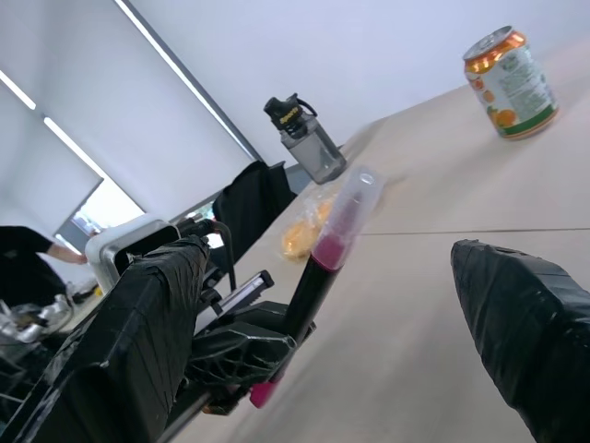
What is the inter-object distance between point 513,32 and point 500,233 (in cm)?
21.9

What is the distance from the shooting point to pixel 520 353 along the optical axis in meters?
0.070

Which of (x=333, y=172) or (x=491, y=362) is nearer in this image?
(x=491, y=362)

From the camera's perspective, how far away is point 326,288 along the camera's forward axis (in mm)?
165

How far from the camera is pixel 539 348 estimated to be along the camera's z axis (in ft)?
0.213

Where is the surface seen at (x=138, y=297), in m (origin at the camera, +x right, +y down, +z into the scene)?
(-0.027, 0.014, 0.065)

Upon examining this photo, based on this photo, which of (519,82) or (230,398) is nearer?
(230,398)

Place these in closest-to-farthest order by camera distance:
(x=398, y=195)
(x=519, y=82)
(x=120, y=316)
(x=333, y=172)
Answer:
1. (x=120, y=316)
2. (x=519, y=82)
3. (x=398, y=195)
4. (x=333, y=172)

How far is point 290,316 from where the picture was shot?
17.1 centimetres

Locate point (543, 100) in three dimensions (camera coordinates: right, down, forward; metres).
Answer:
(0.259, -0.124, 0.367)

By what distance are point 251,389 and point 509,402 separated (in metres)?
0.134

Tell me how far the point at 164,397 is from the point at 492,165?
40.5 cm

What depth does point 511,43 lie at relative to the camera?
35.7 centimetres

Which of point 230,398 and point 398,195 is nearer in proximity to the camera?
point 230,398

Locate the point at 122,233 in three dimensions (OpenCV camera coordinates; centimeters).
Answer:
(-9.7, 0.7, 20.9)

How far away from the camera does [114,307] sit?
0.063 m

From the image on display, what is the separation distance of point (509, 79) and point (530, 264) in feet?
1.224

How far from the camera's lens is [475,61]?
37.3 cm

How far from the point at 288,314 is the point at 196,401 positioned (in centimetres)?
6.4

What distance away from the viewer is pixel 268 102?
0.748 m

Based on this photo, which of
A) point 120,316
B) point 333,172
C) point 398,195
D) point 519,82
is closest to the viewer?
point 120,316

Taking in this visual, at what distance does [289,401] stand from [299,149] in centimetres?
51.9

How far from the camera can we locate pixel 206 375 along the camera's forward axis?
17.1cm
